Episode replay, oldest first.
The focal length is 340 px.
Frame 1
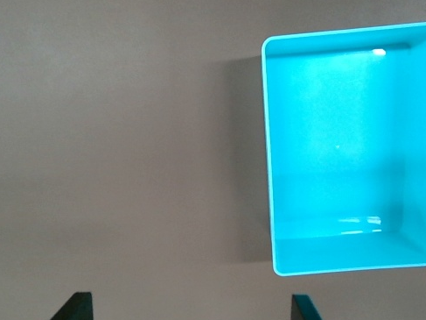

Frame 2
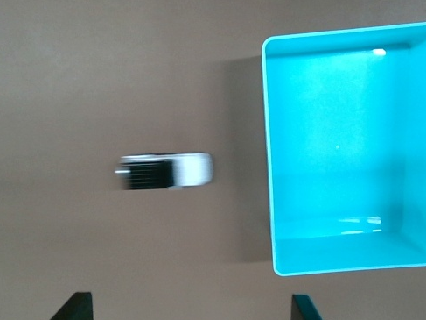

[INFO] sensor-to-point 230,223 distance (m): 0.566
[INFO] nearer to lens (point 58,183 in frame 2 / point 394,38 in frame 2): point 394,38 in frame 2
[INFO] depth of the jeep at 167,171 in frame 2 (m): 0.539
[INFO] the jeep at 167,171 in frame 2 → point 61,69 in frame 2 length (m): 0.226
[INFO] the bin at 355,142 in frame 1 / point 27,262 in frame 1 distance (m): 0.597
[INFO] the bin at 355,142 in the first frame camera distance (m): 0.533
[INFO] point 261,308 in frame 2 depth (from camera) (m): 0.593
